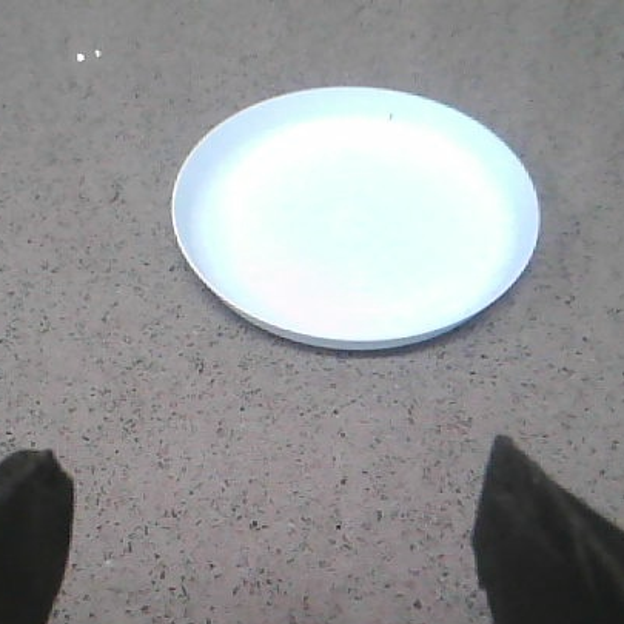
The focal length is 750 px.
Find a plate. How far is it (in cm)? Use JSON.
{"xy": [352, 216], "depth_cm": 40.2}
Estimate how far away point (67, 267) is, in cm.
38.2
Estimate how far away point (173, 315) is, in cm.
36.3
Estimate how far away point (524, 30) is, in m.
0.505
